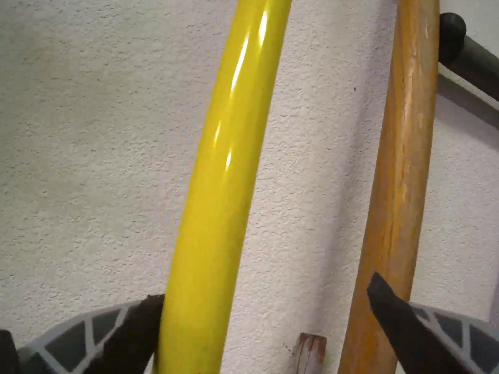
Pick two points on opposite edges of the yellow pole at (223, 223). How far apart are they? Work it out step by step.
Physical size ≈ 2.1 cm
Opposite edges: (182, 215), (246, 228)
Size in pixels = √((246 - 182)² + (228 - 215)²) = 65 px
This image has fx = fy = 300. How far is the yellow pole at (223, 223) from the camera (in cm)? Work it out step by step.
Distance from the camera = focal length · physical size / size in pixels = 300 · 2.1 / 65 = 9.7 cm
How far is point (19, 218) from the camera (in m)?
0.186
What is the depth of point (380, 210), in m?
0.186
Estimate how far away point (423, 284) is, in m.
0.272
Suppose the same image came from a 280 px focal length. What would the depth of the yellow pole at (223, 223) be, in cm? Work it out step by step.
Distance from the camera = focal length · physical size / size in pixels = 280 · 2.1 / 65 = 9.0 cm
